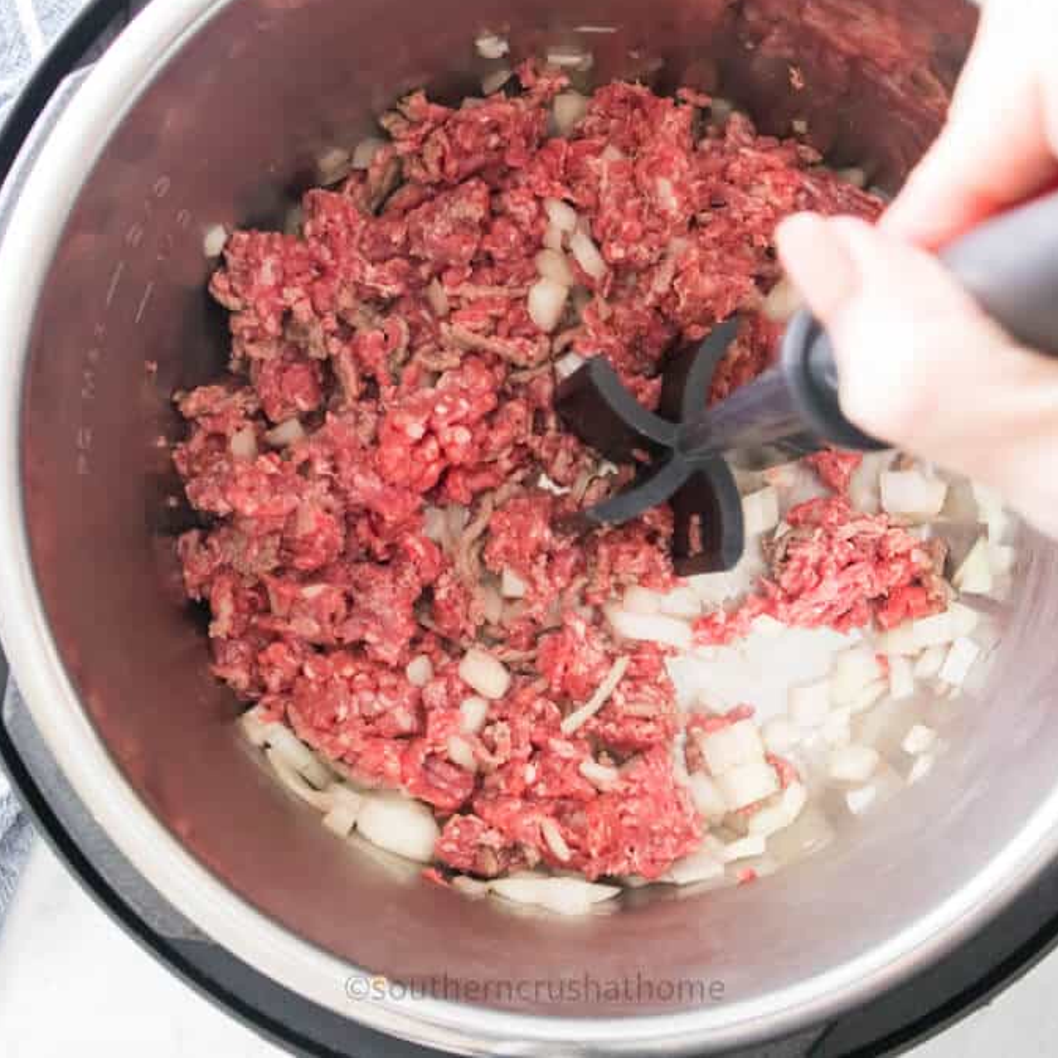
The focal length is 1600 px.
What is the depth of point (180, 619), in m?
0.422
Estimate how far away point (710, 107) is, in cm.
47.5
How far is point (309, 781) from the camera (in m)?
0.432
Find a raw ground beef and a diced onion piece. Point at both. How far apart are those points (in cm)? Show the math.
Raw ground beef: at (498, 460), depth ≈ 45.2 cm
Diced onion piece: at (554, 895), depth ≈ 42.6 cm
Offset across the image ≈ 11.7 cm
Depth offset = 45.2 - 42.6 = 2.6 cm
Straight-line distance = sqrt(offset across the image^2 + depth offset^2) = sqrt(11.7^2 + 2.6^2) = 12.0 cm
